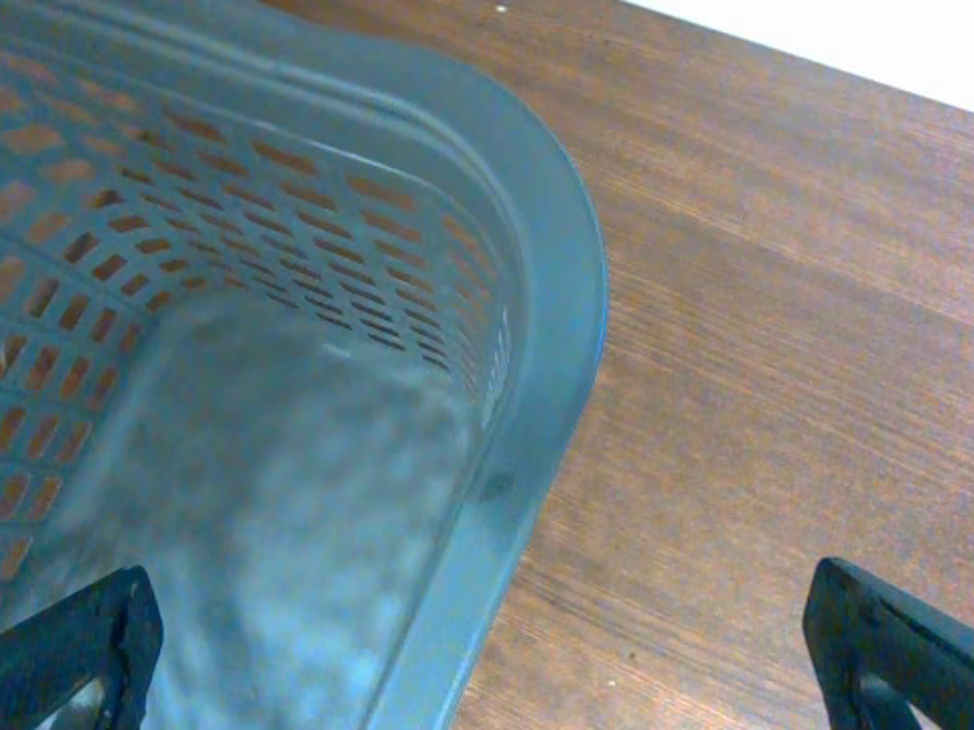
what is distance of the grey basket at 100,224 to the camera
13.6 inches
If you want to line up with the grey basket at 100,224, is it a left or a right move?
left
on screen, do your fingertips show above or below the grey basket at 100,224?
below
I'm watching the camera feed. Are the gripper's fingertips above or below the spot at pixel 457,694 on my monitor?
above
